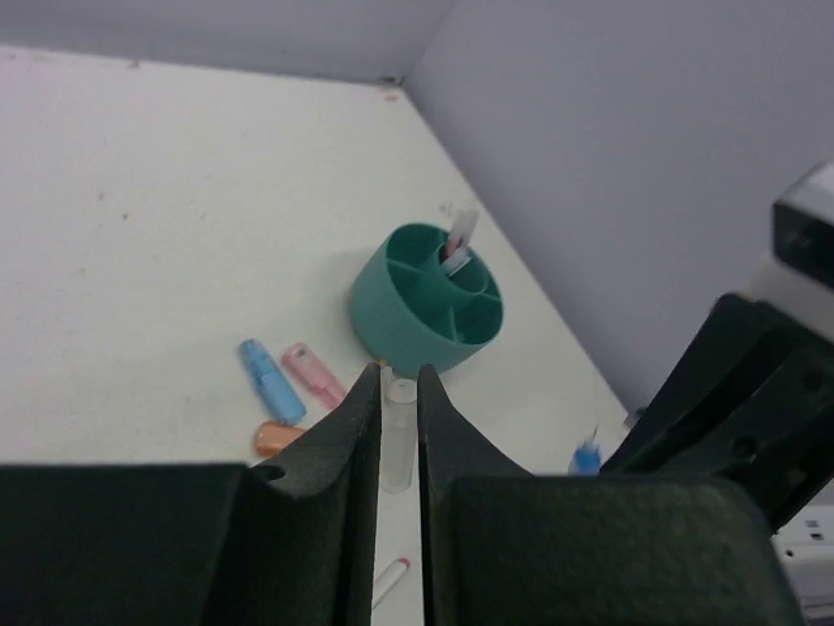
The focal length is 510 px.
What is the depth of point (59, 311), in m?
0.382
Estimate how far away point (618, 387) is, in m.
0.804
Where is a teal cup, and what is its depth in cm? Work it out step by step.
Location: (400, 326)
Opposite edges: (370, 258), (478, 350)
Apparent size = √((478 - 370)² + (350 - 258)²) = 142 px
True size ≈ 13.9 cm
Depth = focal length × true size / apparent size = 510 × 13.9 / 142 = 49.9 cm
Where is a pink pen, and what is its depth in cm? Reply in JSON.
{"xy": [305, 365], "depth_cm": 46.8}
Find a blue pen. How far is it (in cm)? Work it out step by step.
Location: (282, 401)
Opposite edges: (243, 341), (296, 422)
Apparent size = √((296 - 243)² + (422 - 341)²) = 97 px
True size ≈ 8.5 cm
Depth = focal length × true size / apparent size = 510 × 8.5 / 97 = 44.7 cm
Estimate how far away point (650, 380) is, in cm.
76.9
